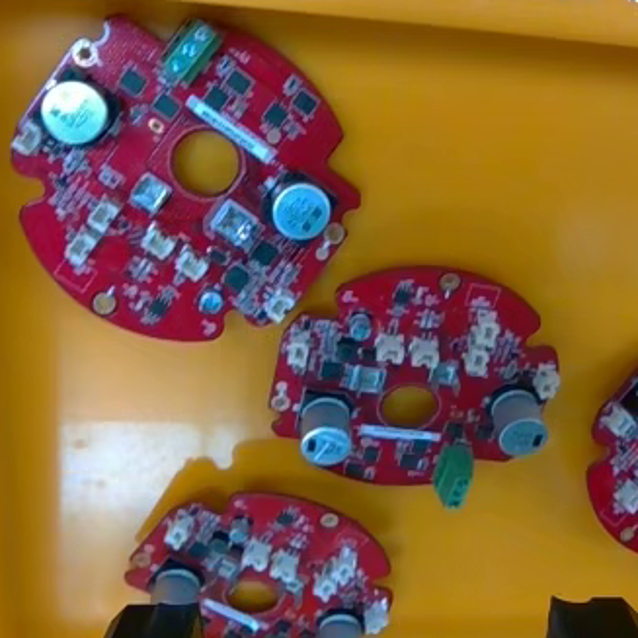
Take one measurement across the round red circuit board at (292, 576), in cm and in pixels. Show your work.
Physical size ≈ 9.0 cm
Endpoints: (127, 572), (383, 579)
Apparent size = √((383 − 127)² + (579 − 572)²) = 256 px
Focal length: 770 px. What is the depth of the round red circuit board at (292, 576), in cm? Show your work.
Distance from the camera = focal length × physical size ÷ apparent size = 770 × 9.0 ÷ 256 = 27.1 cm
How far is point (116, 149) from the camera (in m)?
0.212
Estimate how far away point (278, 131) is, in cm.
22.0
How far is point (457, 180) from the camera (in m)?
0.235
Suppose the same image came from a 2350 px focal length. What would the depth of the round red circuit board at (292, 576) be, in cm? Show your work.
Distance from the camera = focal length × physical size ÷ apparent size = 2350 × 9.0 ÷ 256 = 82.6 cm
